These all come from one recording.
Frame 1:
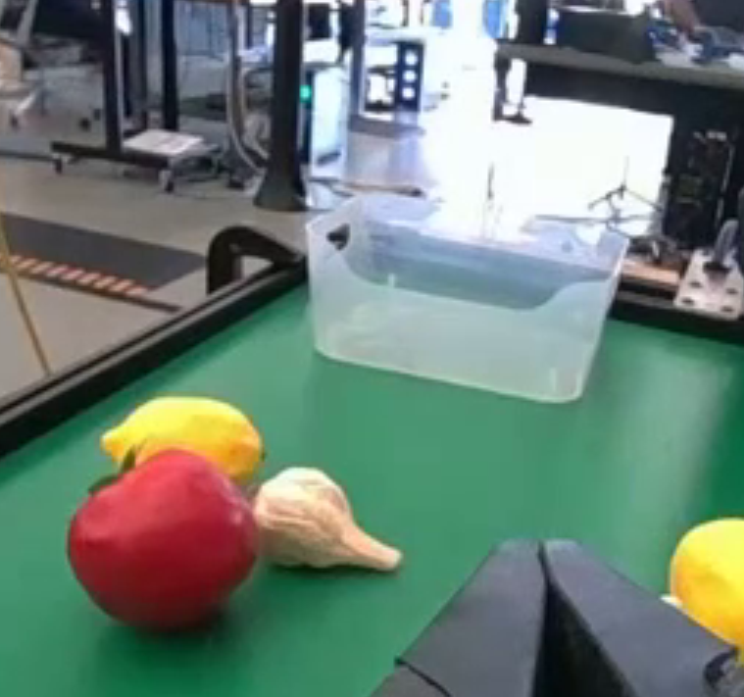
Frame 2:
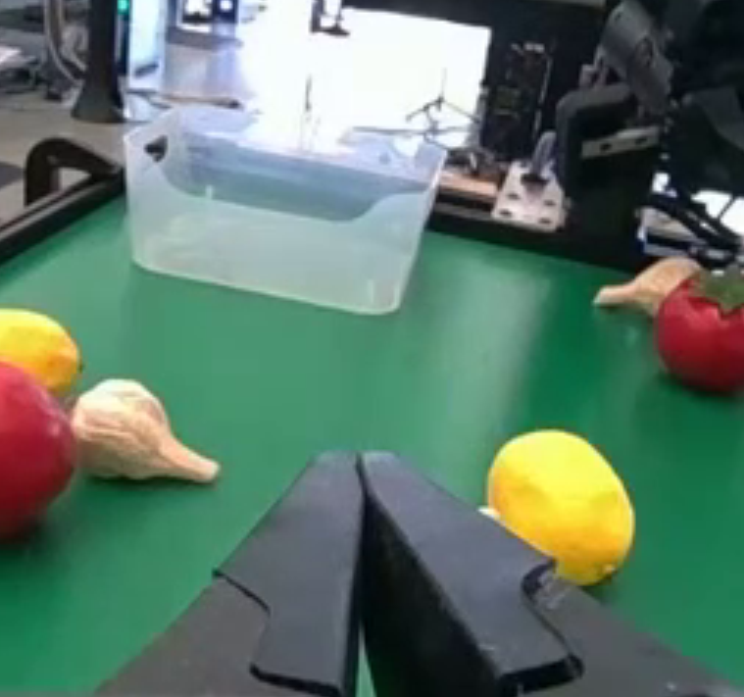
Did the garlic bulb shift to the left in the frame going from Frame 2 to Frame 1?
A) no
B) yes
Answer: A
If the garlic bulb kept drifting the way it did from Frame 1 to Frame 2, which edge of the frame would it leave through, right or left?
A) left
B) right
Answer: A
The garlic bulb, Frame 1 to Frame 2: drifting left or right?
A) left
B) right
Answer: A
